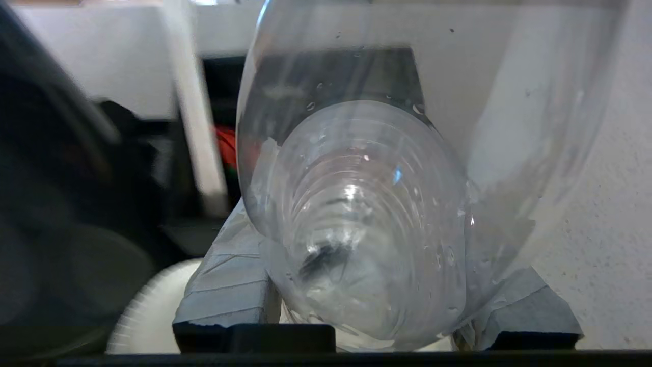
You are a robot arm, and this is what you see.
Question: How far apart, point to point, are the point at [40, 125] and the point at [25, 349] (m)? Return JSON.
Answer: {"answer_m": 0.119}

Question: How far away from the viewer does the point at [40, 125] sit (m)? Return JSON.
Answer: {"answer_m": 0.126}

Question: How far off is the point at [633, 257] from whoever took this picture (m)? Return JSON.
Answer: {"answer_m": 0.234}

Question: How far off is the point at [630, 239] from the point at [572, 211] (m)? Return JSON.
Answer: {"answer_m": 0.040}

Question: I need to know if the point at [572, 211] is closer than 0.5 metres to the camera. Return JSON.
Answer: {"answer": true}

